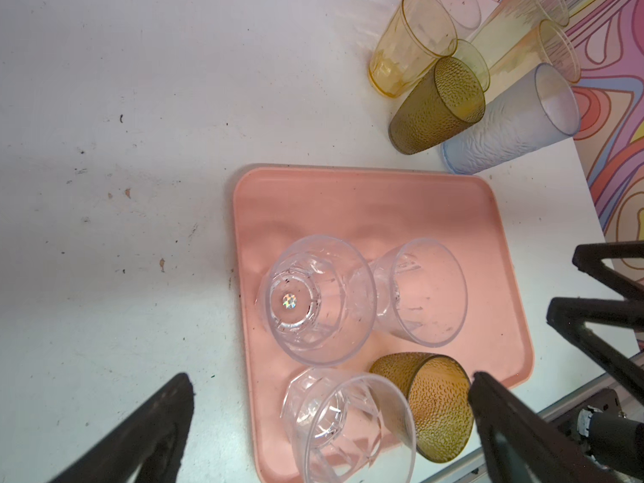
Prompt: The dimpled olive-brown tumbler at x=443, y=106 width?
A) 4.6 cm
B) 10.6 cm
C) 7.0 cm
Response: C) 7.0 cm

